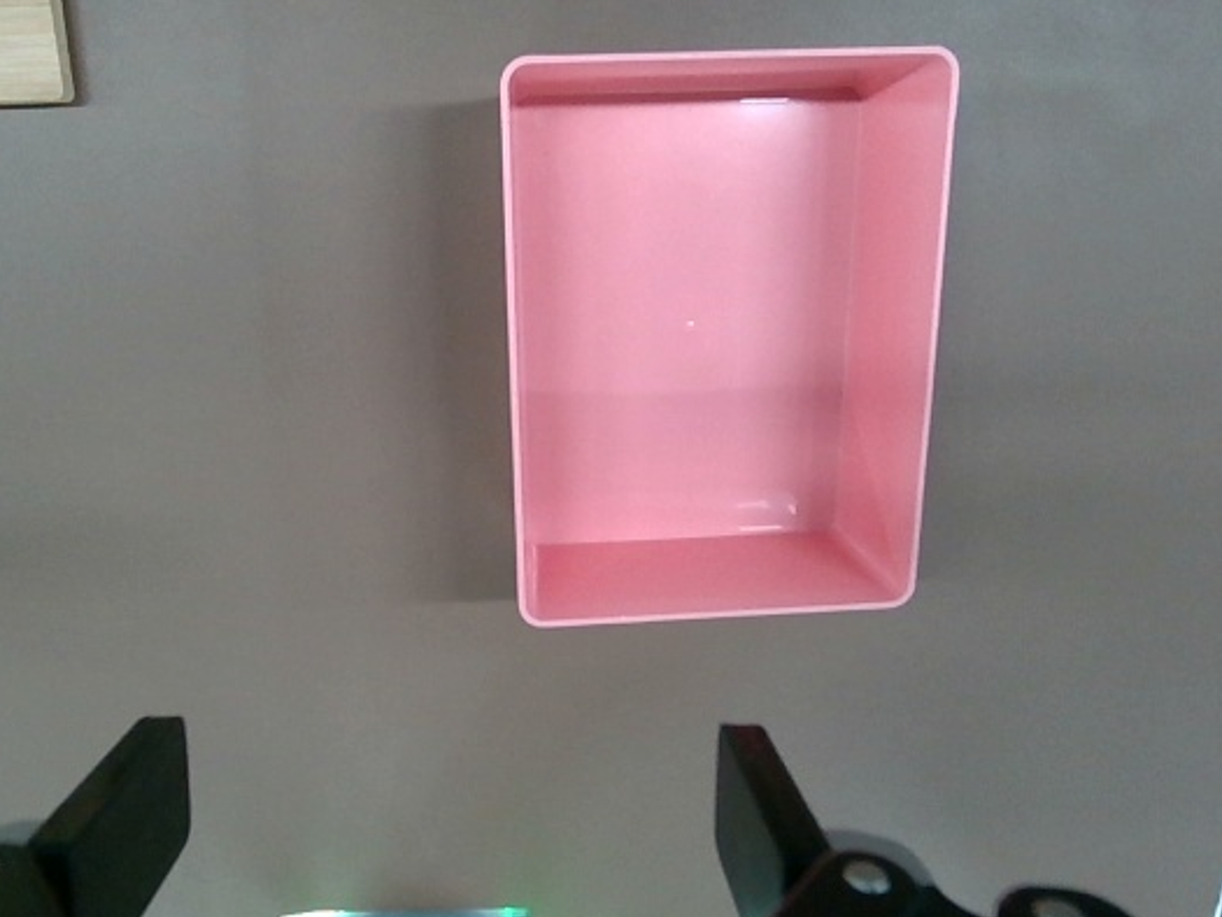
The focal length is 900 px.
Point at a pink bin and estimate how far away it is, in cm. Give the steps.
Pixel: (725, 217)
Edges: (511, 341), (935, 332)
Span in pixels = sqrt((935 - 511)**2 + (341 - 332)**2) = 424 px
True span ~ 25.6 cm
Depth = focal length * true span / span in pixels = 900 * 25.6 / 424 = 54.3 cm
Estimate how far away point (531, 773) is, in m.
0.681
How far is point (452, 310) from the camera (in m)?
0.589
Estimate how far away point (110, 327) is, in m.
0.579
